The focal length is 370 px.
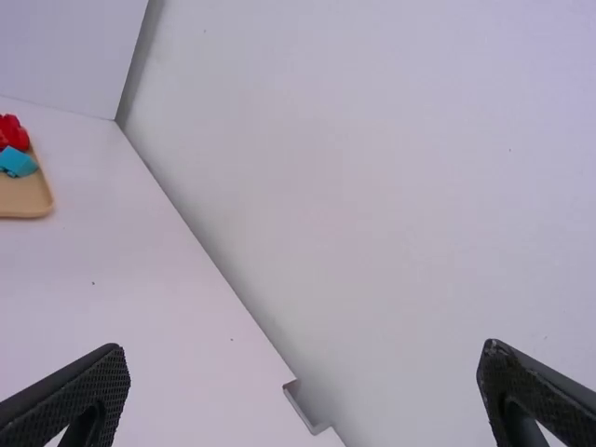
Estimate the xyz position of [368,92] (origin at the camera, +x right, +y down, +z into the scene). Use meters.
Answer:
(0.080, -0.156, 0.421)

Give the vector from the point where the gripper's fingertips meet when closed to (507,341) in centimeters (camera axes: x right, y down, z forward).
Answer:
(18.4, 6.5, 22.5)

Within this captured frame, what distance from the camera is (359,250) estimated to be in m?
0.423

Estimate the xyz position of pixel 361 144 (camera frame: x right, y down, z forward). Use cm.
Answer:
(7.3, -9.7, 42.5)

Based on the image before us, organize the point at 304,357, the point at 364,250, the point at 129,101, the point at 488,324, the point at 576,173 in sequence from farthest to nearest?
the point at 129,101
the point at 304,357
the point at 364,250
the point at 488,324
the point at 576,173

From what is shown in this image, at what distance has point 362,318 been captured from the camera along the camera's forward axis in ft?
1.373

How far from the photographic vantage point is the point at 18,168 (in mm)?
495

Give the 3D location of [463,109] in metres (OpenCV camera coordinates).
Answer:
(0.158, -0.114, 0.350)

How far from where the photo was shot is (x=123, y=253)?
48.4cm

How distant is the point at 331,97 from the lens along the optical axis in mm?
457

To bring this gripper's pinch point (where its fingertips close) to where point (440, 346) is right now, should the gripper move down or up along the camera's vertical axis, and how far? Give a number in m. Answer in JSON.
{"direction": "down", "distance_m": 0.082}

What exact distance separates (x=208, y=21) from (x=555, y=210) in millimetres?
617

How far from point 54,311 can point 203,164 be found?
343 mm

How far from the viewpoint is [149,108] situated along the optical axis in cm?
77.5

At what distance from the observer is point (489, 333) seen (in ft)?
1.083

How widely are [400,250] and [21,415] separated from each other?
363 millimetres

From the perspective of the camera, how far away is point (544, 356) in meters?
0.302

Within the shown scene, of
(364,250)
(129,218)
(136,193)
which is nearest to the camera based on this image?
(364,250)

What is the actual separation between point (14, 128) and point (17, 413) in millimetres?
650

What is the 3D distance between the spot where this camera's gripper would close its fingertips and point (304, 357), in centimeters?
40.1

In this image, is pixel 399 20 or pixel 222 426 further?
pixel 399 20

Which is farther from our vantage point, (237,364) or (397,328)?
(237,364)

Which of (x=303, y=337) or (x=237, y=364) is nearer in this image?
(x=237, y=364)

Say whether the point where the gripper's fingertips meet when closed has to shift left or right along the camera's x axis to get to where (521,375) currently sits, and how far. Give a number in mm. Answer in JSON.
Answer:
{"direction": "right", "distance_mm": 46}

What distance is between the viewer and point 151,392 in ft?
1.129

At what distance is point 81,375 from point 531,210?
0.342m

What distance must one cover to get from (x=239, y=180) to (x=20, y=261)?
0.969 ft
